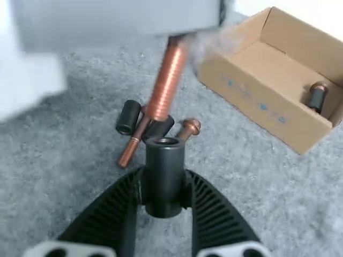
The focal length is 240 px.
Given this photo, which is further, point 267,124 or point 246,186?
point 267,124

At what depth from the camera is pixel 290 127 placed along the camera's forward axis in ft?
0.80

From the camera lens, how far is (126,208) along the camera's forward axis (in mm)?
94

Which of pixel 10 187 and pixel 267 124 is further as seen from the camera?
pixel 267 124

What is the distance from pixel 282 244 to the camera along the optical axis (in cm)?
19.8

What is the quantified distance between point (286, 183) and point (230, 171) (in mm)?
55

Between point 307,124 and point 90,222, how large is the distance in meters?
0.21

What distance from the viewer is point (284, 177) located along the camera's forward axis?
236 mm

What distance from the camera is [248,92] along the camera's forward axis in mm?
258

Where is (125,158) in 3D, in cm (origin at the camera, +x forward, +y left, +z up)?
(22.2, 4.8, -2.7)

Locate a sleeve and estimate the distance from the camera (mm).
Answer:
(164, 156), 116 mm

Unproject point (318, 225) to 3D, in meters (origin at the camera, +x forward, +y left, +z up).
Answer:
(0.211, -0.122, -0.085)

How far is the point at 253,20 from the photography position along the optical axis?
31.9 centimetres

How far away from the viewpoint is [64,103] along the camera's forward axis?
0.26 metres

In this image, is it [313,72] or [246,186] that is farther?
[313,72]

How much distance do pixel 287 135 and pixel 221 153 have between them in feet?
0.24

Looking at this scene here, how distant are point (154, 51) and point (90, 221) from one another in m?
0.28

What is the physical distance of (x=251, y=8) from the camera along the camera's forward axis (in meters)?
0.41
